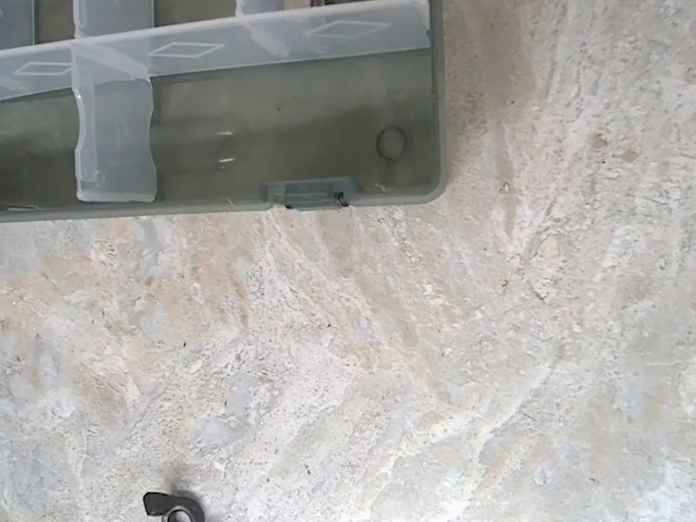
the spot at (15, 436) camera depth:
33.7 cm
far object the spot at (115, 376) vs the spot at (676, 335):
The spot at (115, 376)
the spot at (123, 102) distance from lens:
27.7 cm
